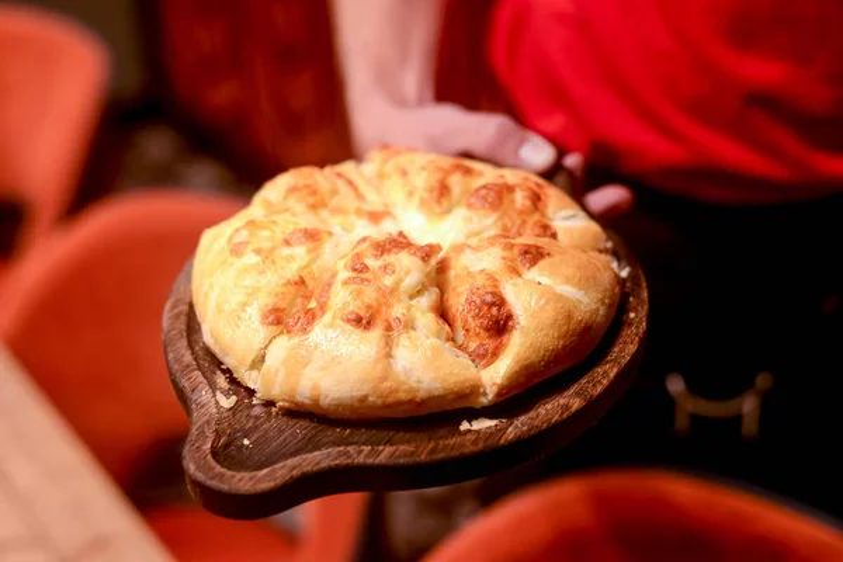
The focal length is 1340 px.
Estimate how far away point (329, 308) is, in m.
0.73
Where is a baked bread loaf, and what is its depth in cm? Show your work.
Position in the image: (403, 287)
Endpoints: (193, 295), (618, 278)
Size in pixels = sqrt((618 - 193)^2 + (295 - 278)^2) = 425 px
True size: about 23.5 cm
Depth = focal length * true size / size in pixels = 1340 * 23.5 / 425 = 74.1 cm
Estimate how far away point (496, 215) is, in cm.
78.1
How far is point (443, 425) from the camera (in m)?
0.71
